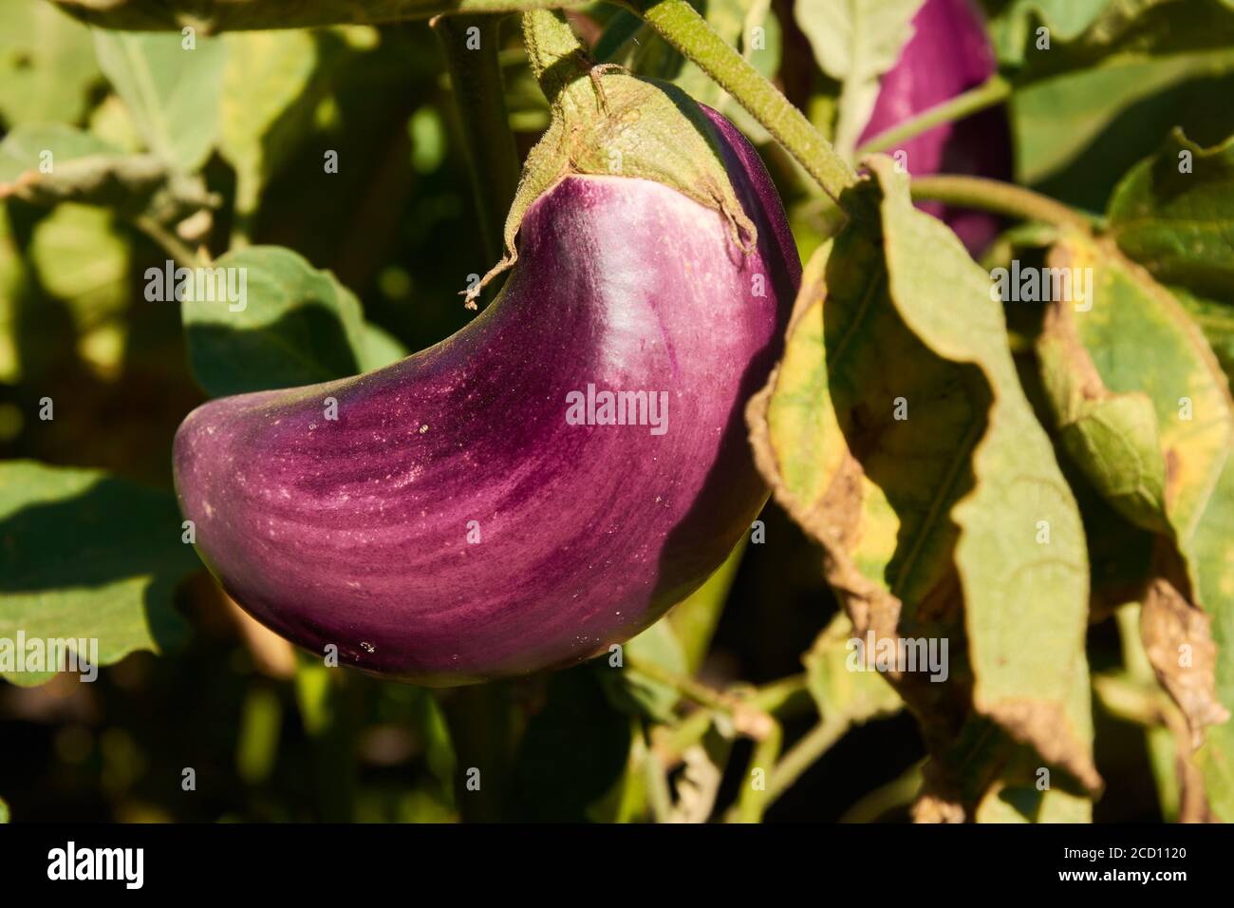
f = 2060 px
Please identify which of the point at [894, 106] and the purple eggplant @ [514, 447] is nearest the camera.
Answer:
The purple eggplant @ [514, 447] sits closer.
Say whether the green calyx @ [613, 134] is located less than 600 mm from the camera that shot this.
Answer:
yes
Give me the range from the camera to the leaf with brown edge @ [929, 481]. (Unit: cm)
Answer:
Roughly 45.7 cm from the viewpoint.
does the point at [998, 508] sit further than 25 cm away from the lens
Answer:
yes
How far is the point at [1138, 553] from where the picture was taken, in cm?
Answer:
Close to 53.0 cm.
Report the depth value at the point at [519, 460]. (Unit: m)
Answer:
The point at [519, 460] sits about 0.428 m away.
